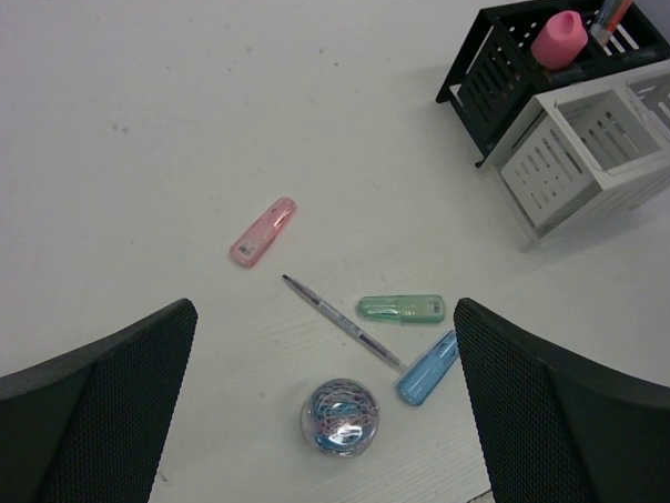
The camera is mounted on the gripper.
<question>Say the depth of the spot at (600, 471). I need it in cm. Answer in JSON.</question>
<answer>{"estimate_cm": 6.6}</answer>
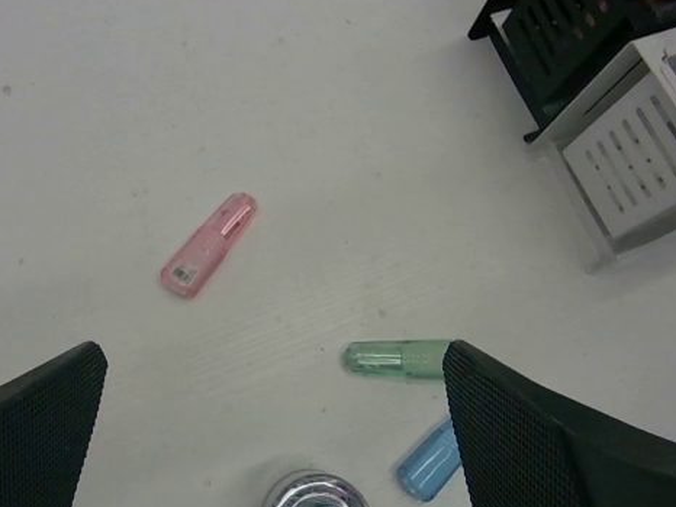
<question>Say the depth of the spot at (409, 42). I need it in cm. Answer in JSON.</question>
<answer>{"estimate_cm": 47.5}</answer>
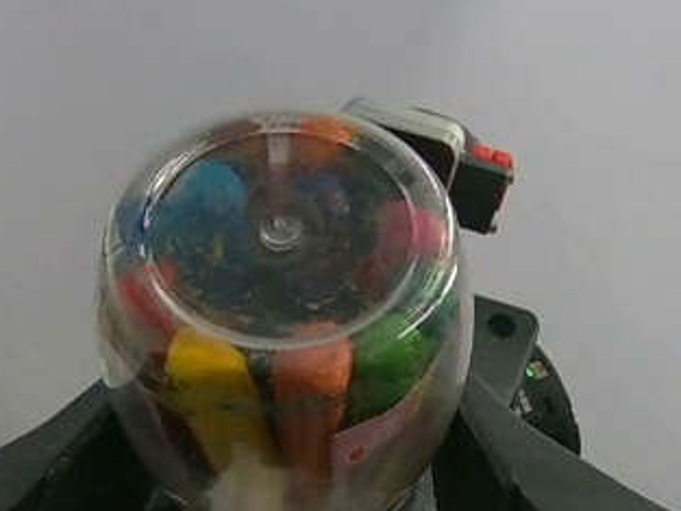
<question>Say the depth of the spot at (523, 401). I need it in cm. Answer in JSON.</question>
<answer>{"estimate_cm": 31.6}</answer>
